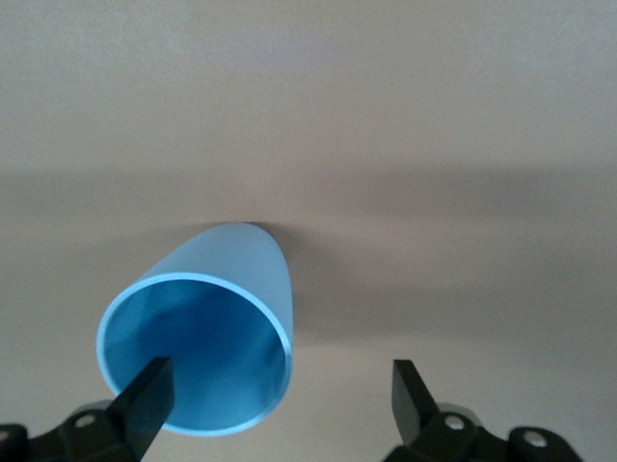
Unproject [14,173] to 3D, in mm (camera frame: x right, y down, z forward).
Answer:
(-188, -37, 235)

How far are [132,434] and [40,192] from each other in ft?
0.63

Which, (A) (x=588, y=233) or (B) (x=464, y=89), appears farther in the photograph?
(A) (x=588, y=233)

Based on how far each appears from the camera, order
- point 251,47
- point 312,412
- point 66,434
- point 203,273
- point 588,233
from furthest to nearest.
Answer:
point 312,412 > point 588,233 > point 251,47 > point 203,273 > point 66,434

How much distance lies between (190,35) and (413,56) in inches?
4.86

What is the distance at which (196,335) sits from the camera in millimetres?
209

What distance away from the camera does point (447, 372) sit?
0.27 meters

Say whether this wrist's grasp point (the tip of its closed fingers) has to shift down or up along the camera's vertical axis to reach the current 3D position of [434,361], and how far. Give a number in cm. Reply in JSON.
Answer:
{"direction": "down", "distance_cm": 3.4}

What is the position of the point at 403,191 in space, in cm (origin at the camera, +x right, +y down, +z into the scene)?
(5.7, -2.5, 22.9)

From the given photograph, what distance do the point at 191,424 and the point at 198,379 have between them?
2.5 centimetres

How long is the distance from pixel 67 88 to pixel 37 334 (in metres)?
0.18

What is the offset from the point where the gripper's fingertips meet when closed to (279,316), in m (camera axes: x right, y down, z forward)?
(-0.002, -0.027, -0.017)

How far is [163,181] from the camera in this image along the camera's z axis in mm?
233

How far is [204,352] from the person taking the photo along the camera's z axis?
0.660ft

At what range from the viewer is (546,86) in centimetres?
20.6

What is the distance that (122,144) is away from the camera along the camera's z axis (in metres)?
0.23

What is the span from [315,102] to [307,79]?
0.01 metres

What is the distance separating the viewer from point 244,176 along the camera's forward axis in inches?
9.05

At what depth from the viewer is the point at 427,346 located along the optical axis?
0.27 meters

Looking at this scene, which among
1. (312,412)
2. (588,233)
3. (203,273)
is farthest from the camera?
(312,412)

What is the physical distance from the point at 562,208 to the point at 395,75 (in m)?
0.13

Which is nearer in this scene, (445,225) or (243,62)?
(243,62)

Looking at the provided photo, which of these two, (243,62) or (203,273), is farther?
(243,62)

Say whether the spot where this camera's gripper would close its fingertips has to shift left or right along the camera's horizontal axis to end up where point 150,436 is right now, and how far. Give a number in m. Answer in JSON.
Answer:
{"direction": "left", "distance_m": 0.045}

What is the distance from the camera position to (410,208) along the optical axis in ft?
0.76

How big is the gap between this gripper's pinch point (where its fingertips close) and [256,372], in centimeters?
2.6

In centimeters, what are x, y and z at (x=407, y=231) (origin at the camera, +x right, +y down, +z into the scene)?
(6.1, -0.1, 23.8)
